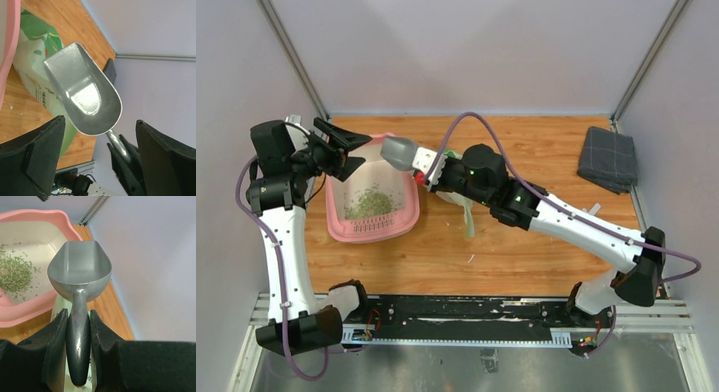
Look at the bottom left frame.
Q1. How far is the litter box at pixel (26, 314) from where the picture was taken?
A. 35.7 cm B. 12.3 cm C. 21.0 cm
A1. A.

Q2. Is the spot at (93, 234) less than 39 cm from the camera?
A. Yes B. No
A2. B.

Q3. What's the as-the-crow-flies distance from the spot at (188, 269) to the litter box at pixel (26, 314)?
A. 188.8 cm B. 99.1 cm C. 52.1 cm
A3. C.

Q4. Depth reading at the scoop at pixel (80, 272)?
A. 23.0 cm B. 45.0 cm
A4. A.

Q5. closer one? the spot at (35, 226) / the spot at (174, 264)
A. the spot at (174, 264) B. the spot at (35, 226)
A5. B.

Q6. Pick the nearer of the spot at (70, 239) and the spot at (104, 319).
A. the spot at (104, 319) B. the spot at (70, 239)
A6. B.

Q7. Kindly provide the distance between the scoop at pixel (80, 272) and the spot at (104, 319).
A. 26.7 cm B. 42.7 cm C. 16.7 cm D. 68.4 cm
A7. B.

